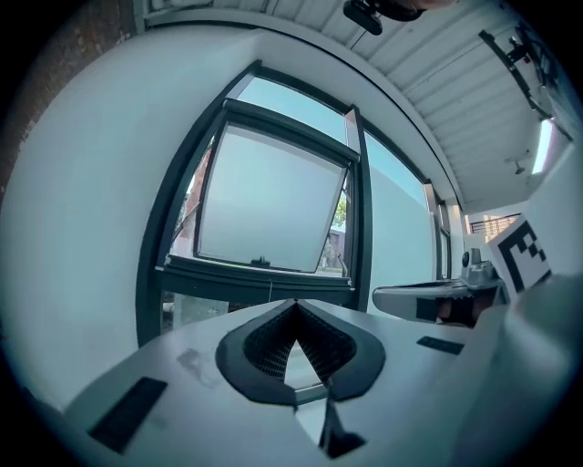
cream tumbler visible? no
